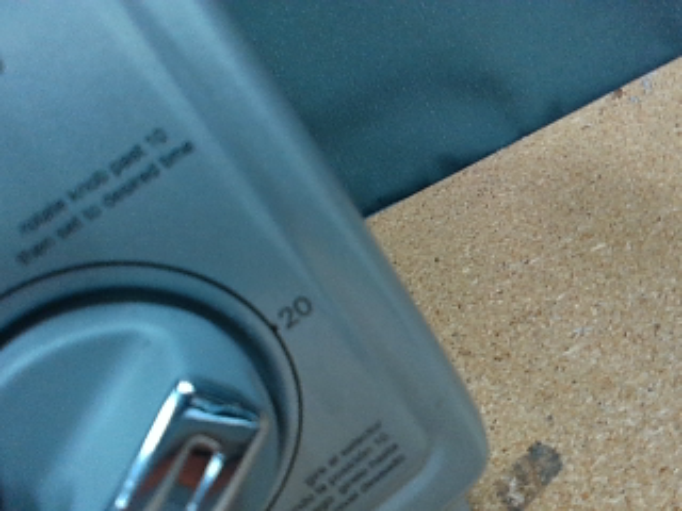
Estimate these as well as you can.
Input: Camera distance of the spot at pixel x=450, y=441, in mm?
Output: About 94 mm.
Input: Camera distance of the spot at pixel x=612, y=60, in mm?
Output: About 333 mm.
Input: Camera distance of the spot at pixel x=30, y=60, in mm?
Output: About 65 mm.
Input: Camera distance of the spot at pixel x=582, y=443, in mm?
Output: About 182 mm.
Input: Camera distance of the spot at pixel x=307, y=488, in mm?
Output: About 87 mm.
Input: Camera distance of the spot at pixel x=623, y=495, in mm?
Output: About 165 mm.
